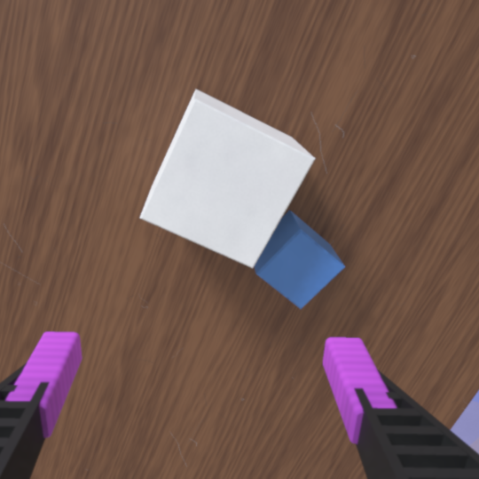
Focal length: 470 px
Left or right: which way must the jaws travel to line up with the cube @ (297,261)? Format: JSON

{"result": "right"}

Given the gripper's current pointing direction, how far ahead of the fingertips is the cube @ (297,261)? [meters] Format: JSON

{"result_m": 0.115}

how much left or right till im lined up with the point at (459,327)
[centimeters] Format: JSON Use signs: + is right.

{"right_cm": 16.5}

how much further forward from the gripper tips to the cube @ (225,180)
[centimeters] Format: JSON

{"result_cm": 9.1}

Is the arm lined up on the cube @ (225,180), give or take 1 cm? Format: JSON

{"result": false}

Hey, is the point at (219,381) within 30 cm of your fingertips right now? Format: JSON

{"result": true}

